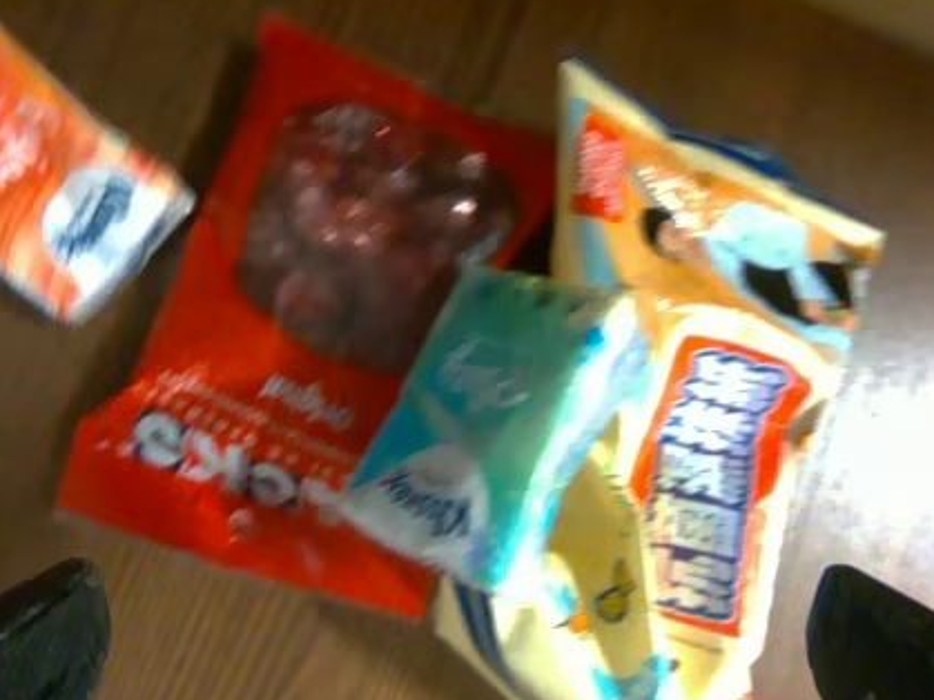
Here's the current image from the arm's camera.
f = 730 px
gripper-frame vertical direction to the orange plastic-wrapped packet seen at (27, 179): up
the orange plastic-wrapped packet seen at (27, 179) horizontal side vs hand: left
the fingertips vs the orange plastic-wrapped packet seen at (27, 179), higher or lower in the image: lower
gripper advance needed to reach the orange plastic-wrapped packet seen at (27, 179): 141 mm
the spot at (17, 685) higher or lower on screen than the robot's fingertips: lower
